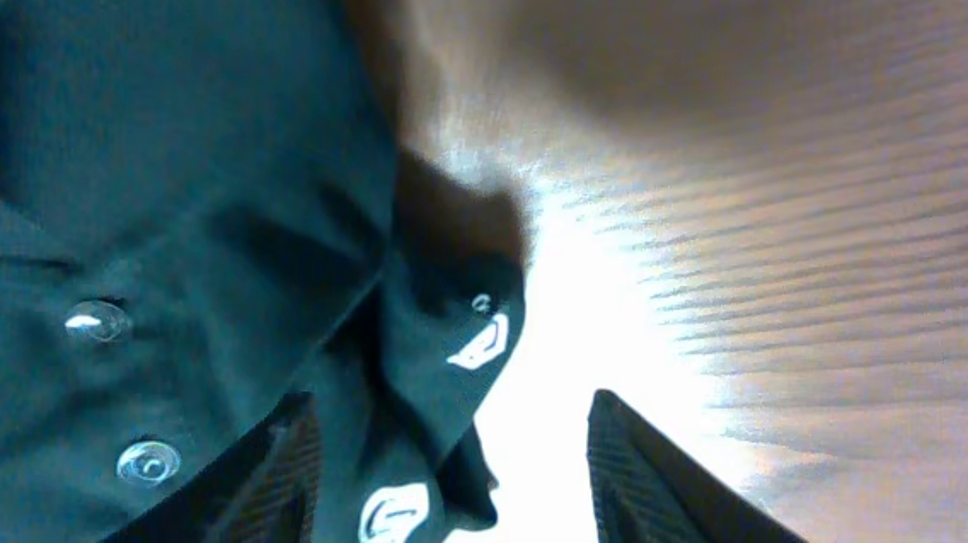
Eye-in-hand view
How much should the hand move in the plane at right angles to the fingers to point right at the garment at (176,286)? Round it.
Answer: Left: 7 cm / up: 0 cm
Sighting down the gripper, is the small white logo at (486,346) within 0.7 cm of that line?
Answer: No
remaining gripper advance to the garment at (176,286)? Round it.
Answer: 4 cm
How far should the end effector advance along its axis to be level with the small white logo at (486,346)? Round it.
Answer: 5 cm
